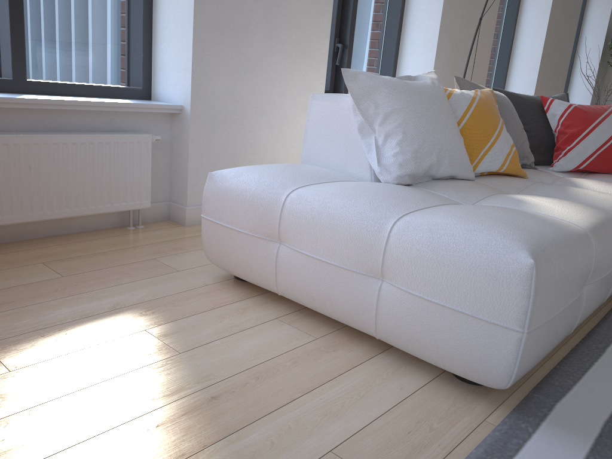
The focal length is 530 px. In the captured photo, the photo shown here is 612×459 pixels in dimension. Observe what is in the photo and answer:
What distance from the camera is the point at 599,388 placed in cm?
147

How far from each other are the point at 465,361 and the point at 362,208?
1.69 ft

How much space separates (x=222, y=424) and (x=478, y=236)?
0.77m

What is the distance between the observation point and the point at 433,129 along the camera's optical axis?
2008 mm

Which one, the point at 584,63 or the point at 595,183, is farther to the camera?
the point at 584,63

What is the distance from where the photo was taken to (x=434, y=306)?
1.38 m

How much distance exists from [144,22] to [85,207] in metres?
1.01

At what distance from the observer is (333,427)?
121 cm

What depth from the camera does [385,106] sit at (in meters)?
1.99

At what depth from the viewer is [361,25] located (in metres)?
4.12

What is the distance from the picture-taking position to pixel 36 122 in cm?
221

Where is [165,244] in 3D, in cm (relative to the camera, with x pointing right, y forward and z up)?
(-64, 240, -7)

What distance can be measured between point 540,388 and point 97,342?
1231 mm

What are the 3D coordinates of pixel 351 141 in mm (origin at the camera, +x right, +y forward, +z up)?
(183, 2145, 354)

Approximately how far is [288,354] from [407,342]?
339 mm

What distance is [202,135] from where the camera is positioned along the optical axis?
267cm

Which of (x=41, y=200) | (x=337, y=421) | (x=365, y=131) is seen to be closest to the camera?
(x=337, y=421)

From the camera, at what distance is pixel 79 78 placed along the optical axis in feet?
8.57

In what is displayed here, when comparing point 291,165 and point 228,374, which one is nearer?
point 228,374

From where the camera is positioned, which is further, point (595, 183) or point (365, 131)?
point (595, 183)

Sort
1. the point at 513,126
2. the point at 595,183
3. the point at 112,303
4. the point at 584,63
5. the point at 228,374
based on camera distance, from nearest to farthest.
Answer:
1. the point at 228,374
2. the point at 112,303
3. the point at 595,183
4. the point at 513,126
5. the point at 584,63

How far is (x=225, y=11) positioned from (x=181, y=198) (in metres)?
0.95

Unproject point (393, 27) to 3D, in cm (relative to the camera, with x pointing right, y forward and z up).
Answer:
(71, 429, 163)
